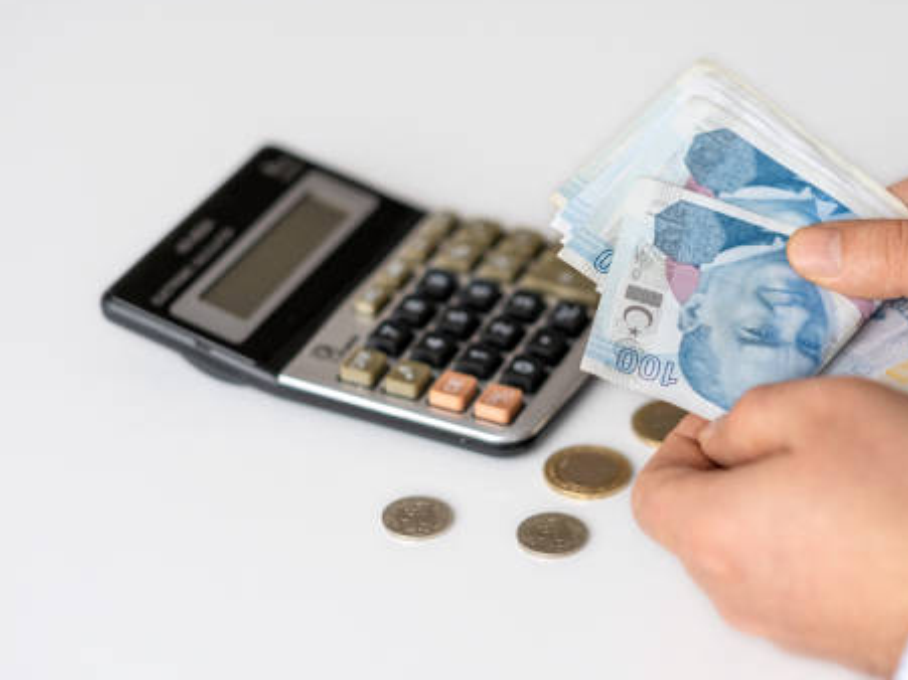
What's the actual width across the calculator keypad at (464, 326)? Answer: I'd estimate 9.5 cm.
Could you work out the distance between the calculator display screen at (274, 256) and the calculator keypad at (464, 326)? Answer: Best guess: 7.0 cm.
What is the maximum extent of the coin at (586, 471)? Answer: 2.5 cm end to end.
